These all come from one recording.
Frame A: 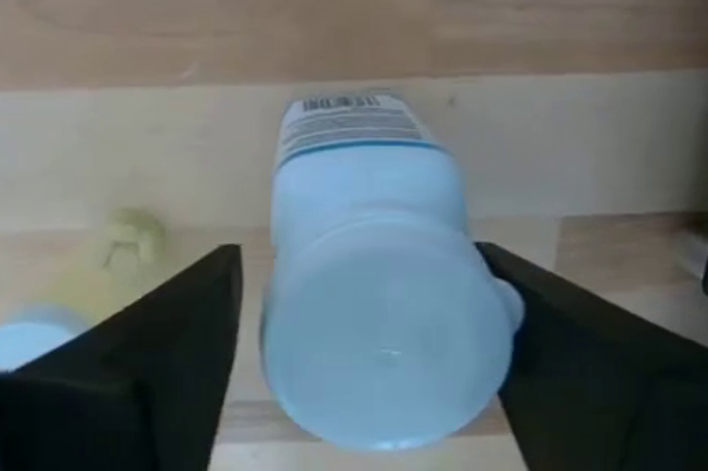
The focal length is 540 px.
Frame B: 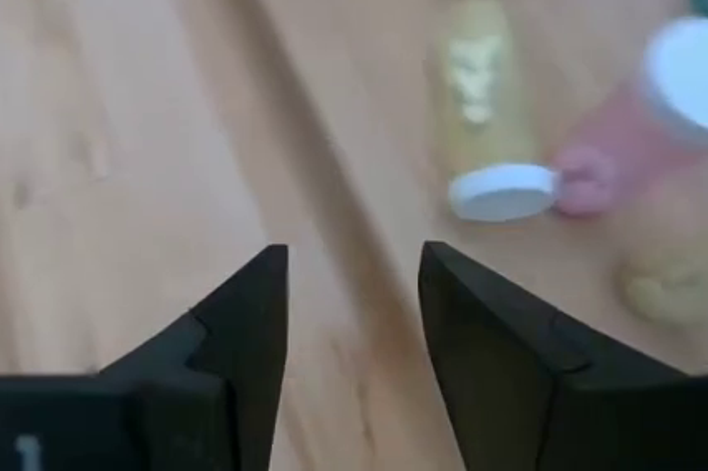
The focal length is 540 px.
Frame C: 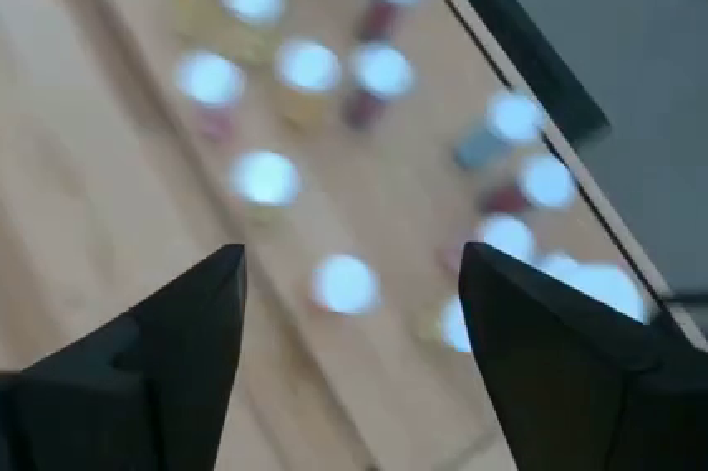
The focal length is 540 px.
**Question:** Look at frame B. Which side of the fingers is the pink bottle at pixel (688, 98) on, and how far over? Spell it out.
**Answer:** Six centimetres right

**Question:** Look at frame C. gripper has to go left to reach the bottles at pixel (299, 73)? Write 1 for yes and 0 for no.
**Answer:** 1

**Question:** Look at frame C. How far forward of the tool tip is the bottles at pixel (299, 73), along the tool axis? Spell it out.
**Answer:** Seventeen centimetres

